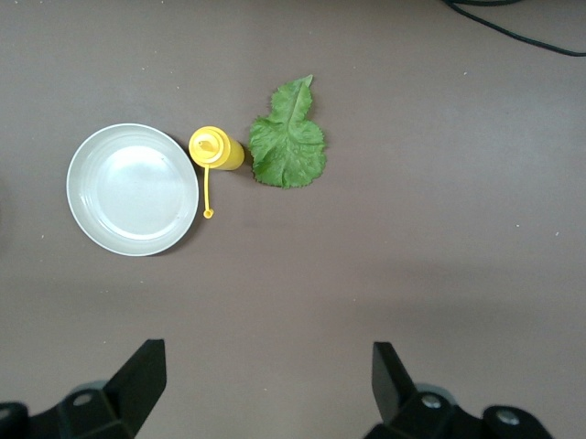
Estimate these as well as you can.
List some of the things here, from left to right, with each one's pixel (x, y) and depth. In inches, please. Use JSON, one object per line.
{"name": "white plate", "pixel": [132, 188], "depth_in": 21.5}
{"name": "yellow squeeze bottle", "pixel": [210, 147], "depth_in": 15.5}
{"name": "green leaf", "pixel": [287, 148], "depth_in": 21.0}

